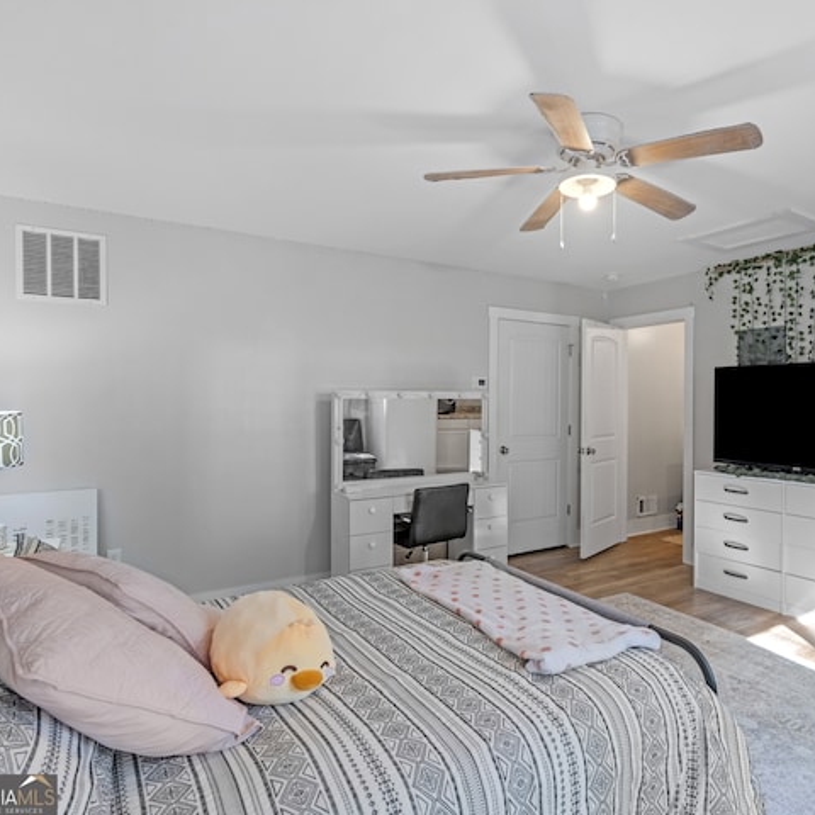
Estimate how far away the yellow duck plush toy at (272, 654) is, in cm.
139.5
